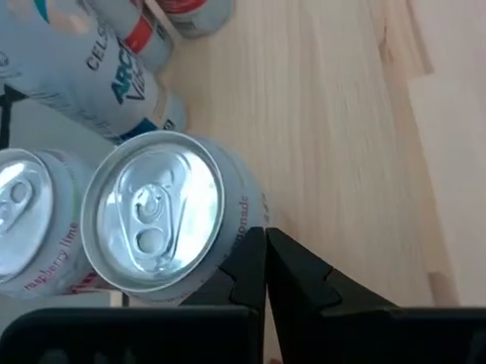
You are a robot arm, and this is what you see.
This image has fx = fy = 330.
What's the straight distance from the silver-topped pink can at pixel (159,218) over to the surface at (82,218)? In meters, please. 0.029m
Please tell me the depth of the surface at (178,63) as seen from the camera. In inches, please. 10.9in
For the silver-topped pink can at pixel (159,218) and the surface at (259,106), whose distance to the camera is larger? the surface at (259,106)
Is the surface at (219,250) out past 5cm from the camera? yes
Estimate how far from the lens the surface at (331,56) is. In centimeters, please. 24.0cm
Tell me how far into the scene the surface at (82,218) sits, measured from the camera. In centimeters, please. 11.4cm
